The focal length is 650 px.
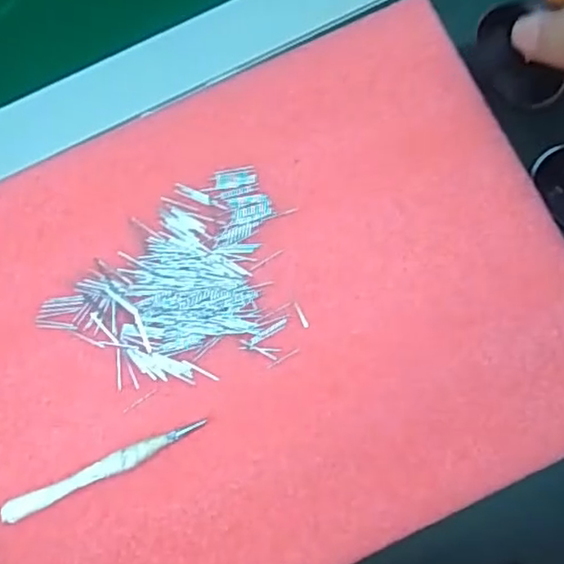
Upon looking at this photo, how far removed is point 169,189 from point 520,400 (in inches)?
8.60

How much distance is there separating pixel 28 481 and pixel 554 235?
0.308 metres

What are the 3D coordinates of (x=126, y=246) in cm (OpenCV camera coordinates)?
(-8.4, -1.9, 34.7)

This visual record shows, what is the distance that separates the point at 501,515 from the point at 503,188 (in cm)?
17.5

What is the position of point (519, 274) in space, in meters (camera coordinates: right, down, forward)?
(0.127, -0.004, 0.361)

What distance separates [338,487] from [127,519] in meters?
0.109

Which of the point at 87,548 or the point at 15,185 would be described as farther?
the point at 15,185

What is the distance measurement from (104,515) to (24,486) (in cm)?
4.3

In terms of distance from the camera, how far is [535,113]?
372mm

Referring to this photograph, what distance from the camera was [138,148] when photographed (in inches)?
14.29

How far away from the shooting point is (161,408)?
13.02 inches

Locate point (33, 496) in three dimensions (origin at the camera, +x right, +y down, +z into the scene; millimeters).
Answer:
(-125, 108, 312)

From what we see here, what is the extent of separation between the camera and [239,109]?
37.3 centimetres

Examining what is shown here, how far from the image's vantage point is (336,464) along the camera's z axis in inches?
13.05

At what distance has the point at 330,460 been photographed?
332 millimetres

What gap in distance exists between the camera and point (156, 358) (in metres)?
0.335

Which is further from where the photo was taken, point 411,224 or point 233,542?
point 411,224

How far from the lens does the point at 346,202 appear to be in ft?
1.190

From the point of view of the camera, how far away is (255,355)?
340 mm

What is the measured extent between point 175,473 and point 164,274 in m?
0.105
